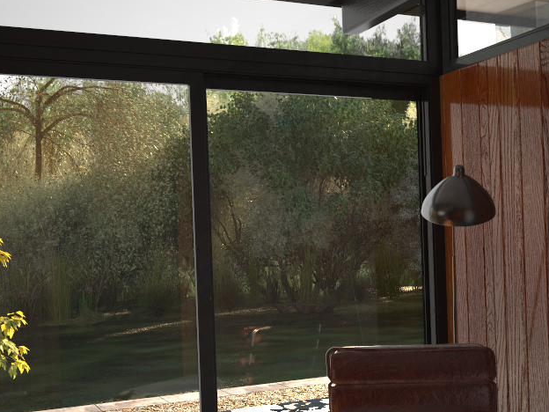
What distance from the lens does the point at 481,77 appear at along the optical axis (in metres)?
3.16

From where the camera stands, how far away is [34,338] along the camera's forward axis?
2.71m

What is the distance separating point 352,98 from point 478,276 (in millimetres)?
914

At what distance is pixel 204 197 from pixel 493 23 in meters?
1.35

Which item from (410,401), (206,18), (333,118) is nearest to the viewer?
(410,401)

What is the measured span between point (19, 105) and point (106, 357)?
932 millimetres

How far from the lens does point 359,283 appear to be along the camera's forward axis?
3280 millimetres

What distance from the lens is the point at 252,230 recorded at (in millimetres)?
3099

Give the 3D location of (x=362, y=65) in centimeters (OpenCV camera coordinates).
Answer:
(37, -58, 327)

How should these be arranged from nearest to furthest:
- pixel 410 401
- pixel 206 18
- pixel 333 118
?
pixel 410 401, pixel 206 18, pixel 333 118

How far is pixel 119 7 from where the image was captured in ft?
9.50

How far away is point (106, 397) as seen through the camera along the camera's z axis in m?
2.79

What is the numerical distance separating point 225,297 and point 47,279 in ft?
2.22

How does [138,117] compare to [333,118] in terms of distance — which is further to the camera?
[333,118]

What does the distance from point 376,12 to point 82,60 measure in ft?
4.15

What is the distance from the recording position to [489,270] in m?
3.11

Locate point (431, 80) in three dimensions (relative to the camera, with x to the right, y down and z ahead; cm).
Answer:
(68, -54, 341)

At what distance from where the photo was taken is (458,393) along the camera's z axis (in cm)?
262

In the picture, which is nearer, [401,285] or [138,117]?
[138,117]

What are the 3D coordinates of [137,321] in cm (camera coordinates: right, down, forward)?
(-50, 42, 285)

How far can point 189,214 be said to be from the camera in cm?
296

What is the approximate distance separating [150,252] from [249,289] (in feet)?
1.43

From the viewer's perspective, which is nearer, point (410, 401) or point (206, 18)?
point (410, 401)
